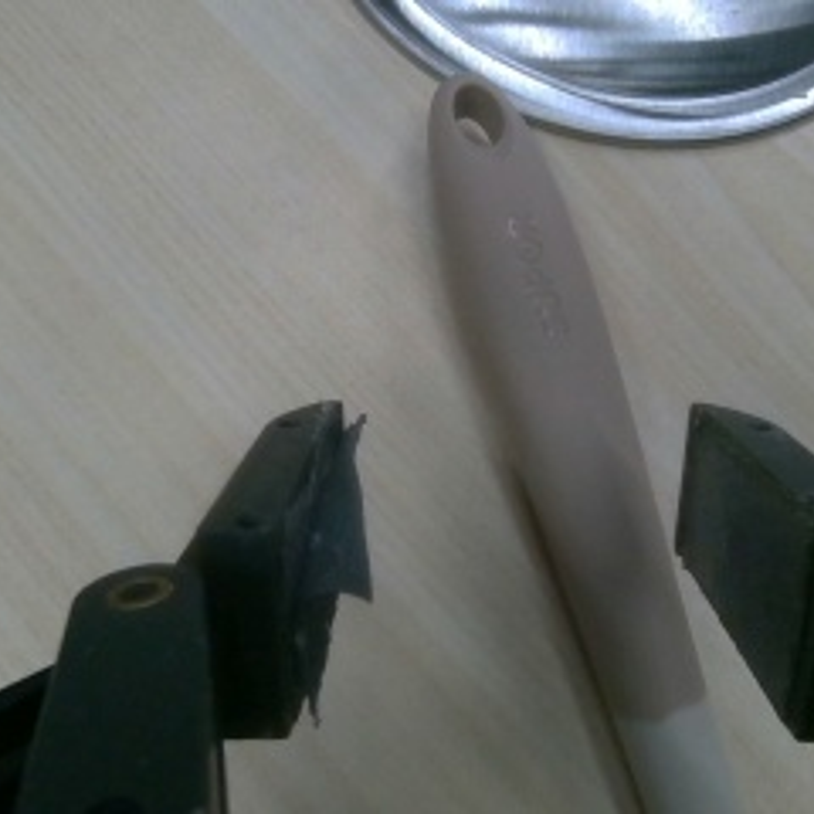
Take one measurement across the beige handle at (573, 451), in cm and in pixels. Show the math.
Physical size ~ 2.4 cm
Edge pixels: (513, 470), (636, 432)
Size in the image = sqrt((636 - 513)**2 + (470 - 432)**2) = 129 px
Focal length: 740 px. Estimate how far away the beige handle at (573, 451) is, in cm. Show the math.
Depth = focal length * physical size / size in the image = 740 * 2.4 / 129 = 13.8 cm
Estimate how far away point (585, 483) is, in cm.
12.9
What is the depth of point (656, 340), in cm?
14.7
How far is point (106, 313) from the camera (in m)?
0.140
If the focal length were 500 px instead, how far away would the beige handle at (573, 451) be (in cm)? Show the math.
Depth = focal length * physical size / size in the image = 500 * 2.4 / 129 = 9.3 cm
